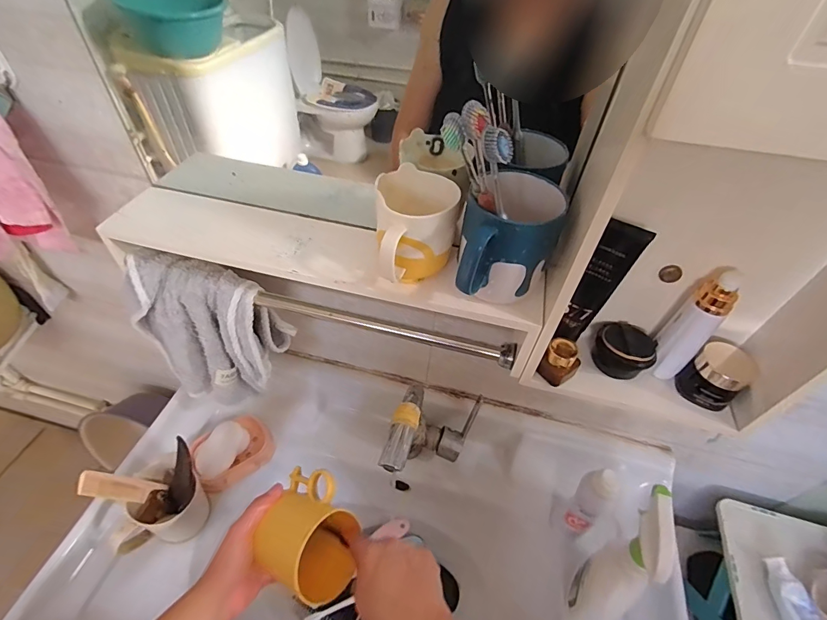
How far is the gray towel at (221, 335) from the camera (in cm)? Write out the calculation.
Edge pixels: (140, 248), (261, 392)
Actual span ~ 26.4 cm
Apparent span = sqrt((261 - 140)**2 + (392 - 248)**2) = 188 px
Focal length ~ 410 px
Depth = focal length * actual span / apparent span = 410 * 26.4 / 188 = 57.6 cm
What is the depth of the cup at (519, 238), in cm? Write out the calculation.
Edge pixels: (509, 170), (509, 304)
Actual span ~ 12.5 cm
Apparent span = 304 - 170 = 134 px
Depth = focal length * actual span / apparent span = 410 * 12.5 / 134 = 38.2 cm
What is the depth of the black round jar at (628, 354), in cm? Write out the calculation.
Edge pixels: (591, 351), (656, 351)
Actual span ~ 7.5 cm
Apparent span = 656 - 591 = 65 px
Depth = focal length * actual span / apparent span = 410 * 7.5 / 65 = 47.3 cm
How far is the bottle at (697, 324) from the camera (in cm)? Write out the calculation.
Edge pixels: (741, 273), (652, 373)
Actual span ~ 13.8 cm
Apparent span = sqrt((741 - 652)**2 + (373 - 273)**2) = 134 px
Depth = focal length * actual span / apparent span = 410 * 13.8 / 134 = 42.2 cm
